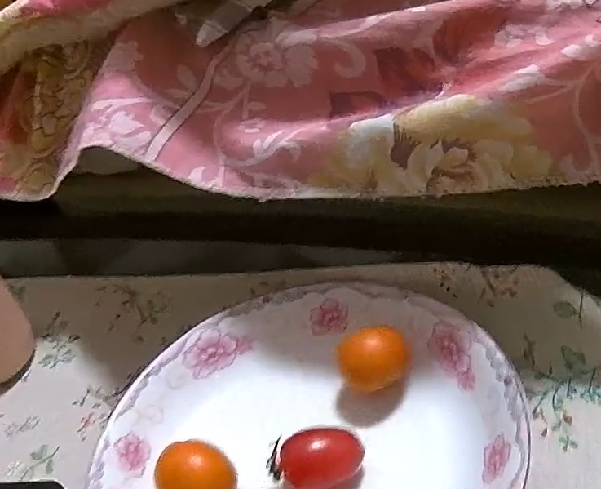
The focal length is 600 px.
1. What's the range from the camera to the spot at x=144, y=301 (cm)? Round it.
36 cm
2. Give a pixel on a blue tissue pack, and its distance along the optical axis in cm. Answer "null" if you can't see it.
null
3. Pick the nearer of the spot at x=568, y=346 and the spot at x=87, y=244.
the spot at x=568, y=346
